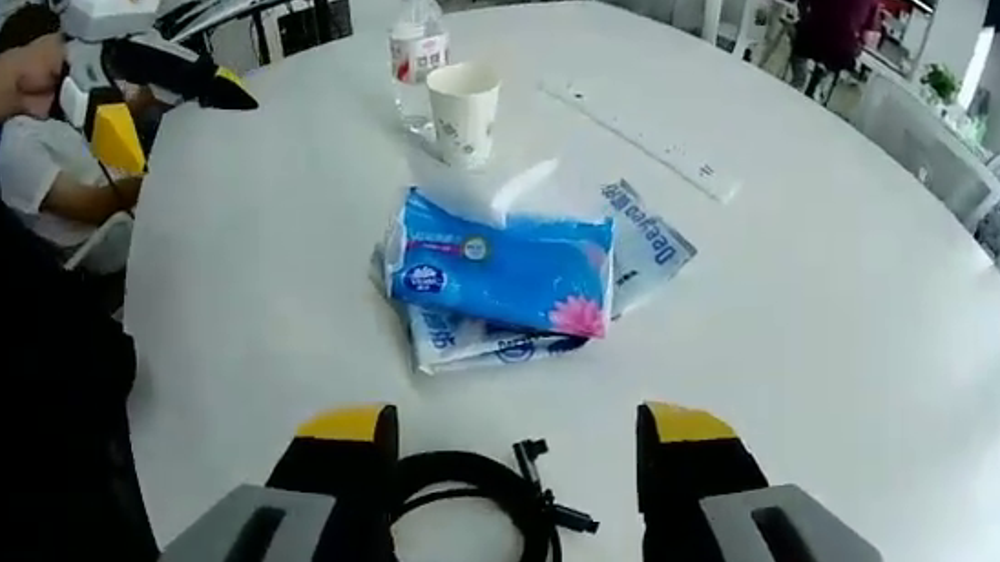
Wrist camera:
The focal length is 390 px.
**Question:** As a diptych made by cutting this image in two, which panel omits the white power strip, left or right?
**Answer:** left

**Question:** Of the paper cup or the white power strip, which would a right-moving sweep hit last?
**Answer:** the white power strip

